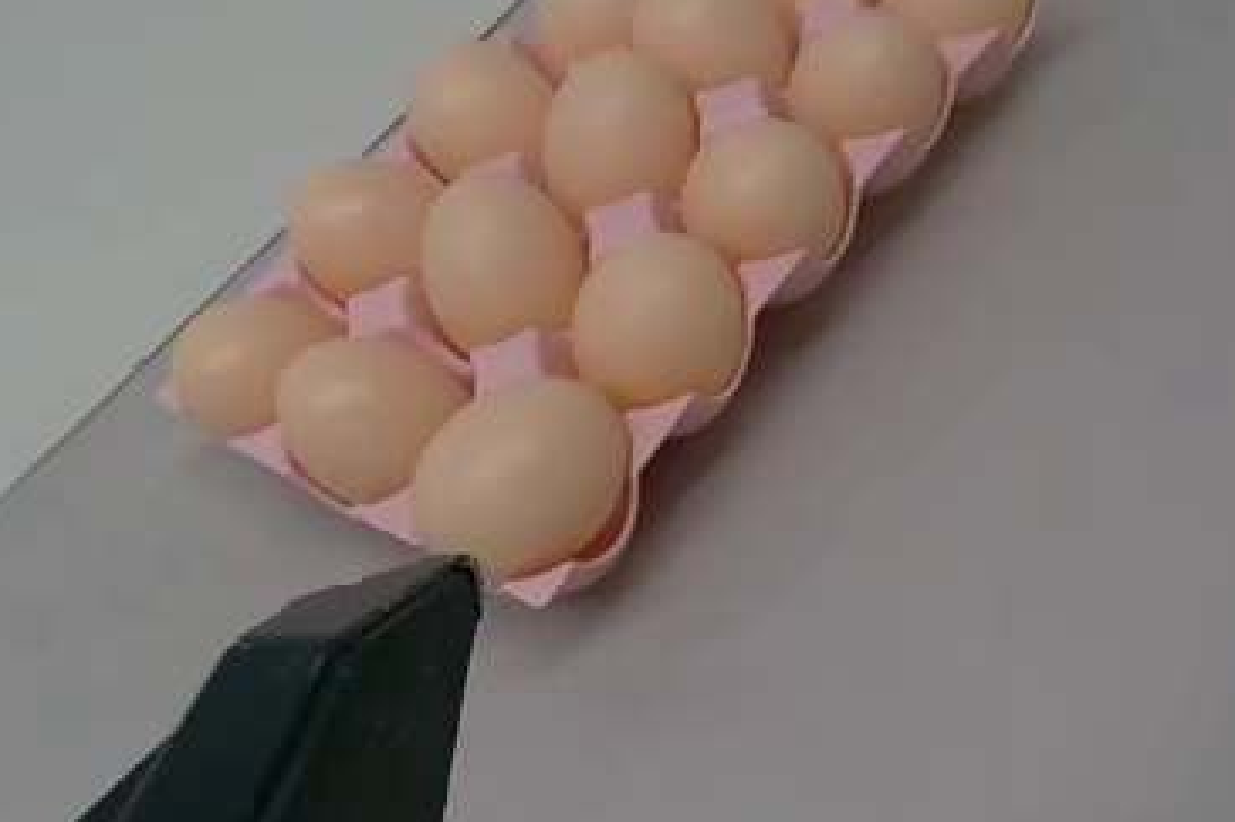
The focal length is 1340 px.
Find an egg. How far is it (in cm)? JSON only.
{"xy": [519, 478], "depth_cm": 28.2}
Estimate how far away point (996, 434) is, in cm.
31.1
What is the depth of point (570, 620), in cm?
31.0
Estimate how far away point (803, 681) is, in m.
0.285
